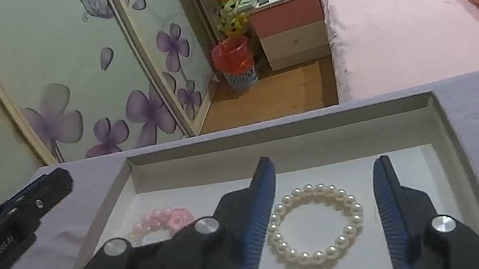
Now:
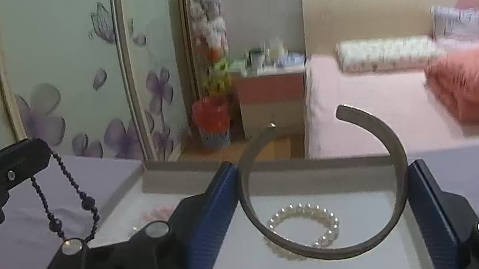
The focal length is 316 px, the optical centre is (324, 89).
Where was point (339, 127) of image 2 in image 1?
[365, 45]
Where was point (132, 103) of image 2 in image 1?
[147, 69]
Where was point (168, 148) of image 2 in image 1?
[196, 102]
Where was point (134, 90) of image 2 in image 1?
[146, 56]
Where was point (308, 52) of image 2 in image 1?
out of view
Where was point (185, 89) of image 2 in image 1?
[200, 37]
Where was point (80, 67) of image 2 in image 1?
[82, 54]
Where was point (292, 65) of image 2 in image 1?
out of view
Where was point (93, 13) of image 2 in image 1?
out of view
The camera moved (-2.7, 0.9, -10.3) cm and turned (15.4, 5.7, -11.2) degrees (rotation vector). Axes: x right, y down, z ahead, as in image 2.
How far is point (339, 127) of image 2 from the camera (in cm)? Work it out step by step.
In image 1: (365, 45)
Lens distortion: small
Corrected for the turn = (365, 45) rotated by (-15.4, -5.7, 11.2) degrees = (333, 136)
Disparity in y = 136 - 127 = 9 px, too small to triangulate
Estimated depth: about 118.2 cm
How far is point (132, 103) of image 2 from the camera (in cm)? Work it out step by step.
In image 1: (147, 69)
Lens distortion: too large to triangulate
Estimated depth: about 140.6 cm
